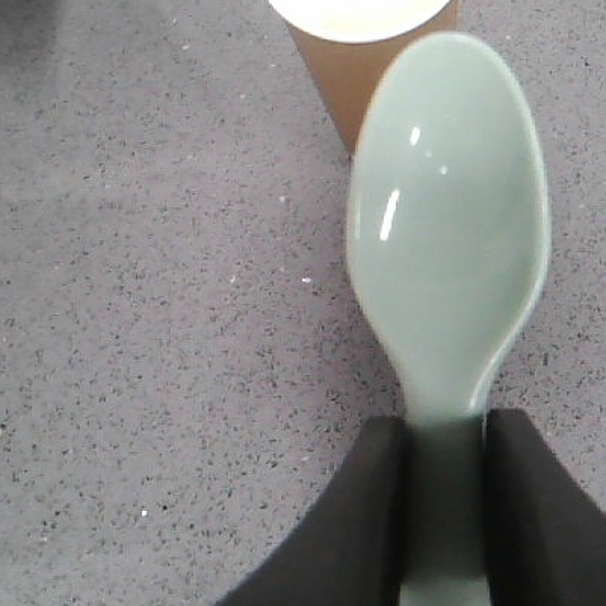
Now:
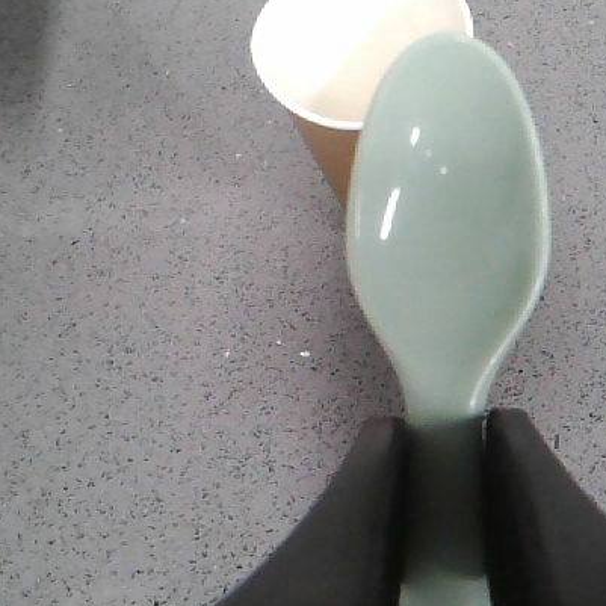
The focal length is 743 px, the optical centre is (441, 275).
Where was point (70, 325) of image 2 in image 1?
[82, 253]
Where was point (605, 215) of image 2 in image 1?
[594, 151]
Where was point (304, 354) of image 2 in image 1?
[306, 280]
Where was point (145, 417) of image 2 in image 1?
[155, 337]
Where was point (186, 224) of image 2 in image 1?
[193, 160]
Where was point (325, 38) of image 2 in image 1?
out of view
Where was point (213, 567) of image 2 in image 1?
[220, 471]
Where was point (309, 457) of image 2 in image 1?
[310, 372]
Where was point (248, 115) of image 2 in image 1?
[252, 59]
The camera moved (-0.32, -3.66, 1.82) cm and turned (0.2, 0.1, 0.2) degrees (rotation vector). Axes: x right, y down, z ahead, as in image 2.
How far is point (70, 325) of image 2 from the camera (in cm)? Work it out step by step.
Match in image 1: (82, 253)
Lens distortion: small
Without the rotation = (82, 253) rotated by (-0.2, -0.1, -0.2) degrees = (80, 257)
Disparity in y = 257 - 325 = -68 px
Pixels from centre = 257 - 275 = -18 px
Depth = (focal length * move down - pixels from centre * move ahead) / disparity = (743 * (-3.66) - (-18) * 1.82) / (-68) = (-2719.38 - (-32.76)) / (-68) = -2686.62 / (-68) = 39.5 cm
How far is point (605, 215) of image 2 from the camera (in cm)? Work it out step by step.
Match in image 1: (594, 151)
Lens distortion: small
Without the rotation = (594, 151) rotated by (-0.2, -0.1, -0.2) degrees = (592, 153)
Disparity in y = 153 - 215 = -62 px
Pixels from centre = 153 - 275 = -122 px
Depth = (focal length * move down - pixels from centre * move ahead) / disparity = (743 * (-3.66) - (-122) * 1.82) / (-62) = (-2719.38 - (-222.04)) / (-62) = -2497.34 / (-62) = 40.3 cm
